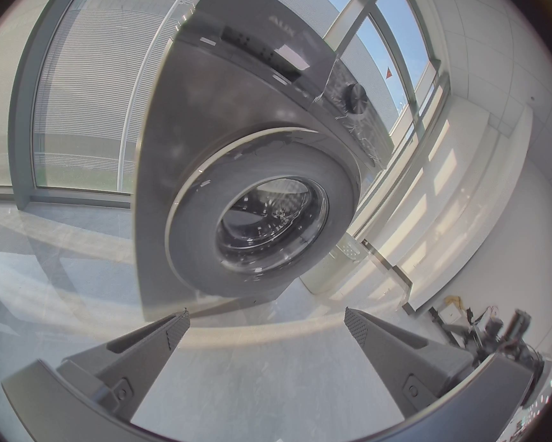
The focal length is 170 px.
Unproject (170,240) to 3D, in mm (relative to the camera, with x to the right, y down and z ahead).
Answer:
(-169, 30, 233)

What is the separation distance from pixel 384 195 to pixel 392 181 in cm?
21.0

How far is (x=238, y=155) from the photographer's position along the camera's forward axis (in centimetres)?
21.3

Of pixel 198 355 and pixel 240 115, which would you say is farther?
pixel 198 355

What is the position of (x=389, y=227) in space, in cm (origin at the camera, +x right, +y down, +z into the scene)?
(171.2, 7.6, 223.3)

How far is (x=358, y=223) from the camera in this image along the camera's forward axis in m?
2.199

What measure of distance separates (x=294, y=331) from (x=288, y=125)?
815 millimetres

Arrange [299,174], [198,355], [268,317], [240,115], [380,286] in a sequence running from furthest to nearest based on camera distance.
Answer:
1. [380,286]
2. [268,317]
3. [198,355]
4. [299,174]
5. [240,115]

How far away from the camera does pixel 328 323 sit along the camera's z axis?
832mm

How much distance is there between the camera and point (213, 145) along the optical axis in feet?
0.698

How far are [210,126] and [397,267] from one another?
3.022 m

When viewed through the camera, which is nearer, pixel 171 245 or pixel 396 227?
pixel 171 245

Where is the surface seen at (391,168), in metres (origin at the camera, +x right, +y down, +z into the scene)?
(1.480, -0.677, 1.839)

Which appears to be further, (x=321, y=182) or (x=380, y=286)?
(x=380, y=286)

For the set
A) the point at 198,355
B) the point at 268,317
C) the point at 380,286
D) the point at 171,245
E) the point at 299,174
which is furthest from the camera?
the point at 380,286

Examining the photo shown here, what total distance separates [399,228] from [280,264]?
243.2cm

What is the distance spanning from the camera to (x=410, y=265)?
212.6 cm

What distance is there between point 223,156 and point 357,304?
4.453ft

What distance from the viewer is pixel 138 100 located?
520mm

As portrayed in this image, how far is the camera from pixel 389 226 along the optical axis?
2228mm

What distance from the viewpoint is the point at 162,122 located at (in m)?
0.158

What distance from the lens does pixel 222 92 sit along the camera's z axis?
17.0cm

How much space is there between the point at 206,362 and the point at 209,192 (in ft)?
1.850
